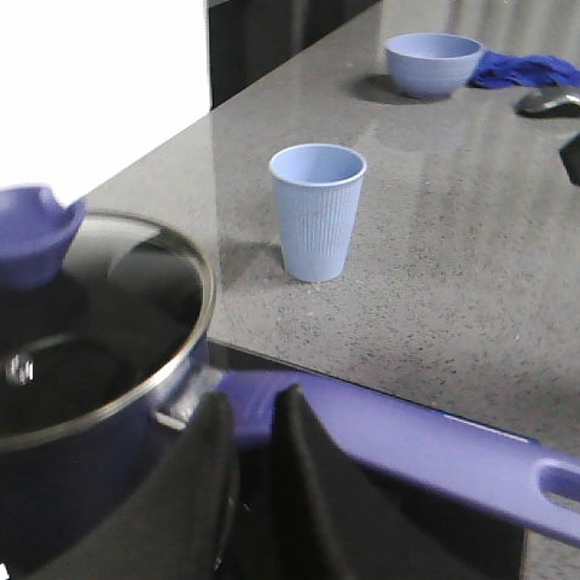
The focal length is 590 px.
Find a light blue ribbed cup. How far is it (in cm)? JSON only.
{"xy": [323, 228], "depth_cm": 51.0}
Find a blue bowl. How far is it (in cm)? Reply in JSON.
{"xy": [428, 63], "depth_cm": 89.0}
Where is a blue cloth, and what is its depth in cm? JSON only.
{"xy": [498, 71], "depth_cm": 100.2}
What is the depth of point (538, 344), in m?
0.478
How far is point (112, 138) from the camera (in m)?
0.731
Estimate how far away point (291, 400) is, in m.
0.103
